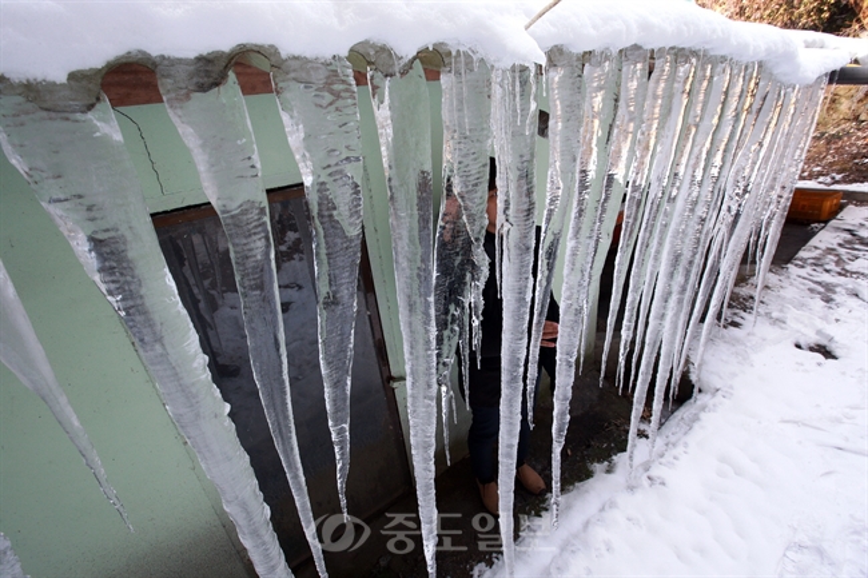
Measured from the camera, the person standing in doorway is 2.04 metres away.
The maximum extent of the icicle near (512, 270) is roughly 1.50 metres.
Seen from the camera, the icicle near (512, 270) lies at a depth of 1.36 metres.
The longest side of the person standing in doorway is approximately 1.66 metres.
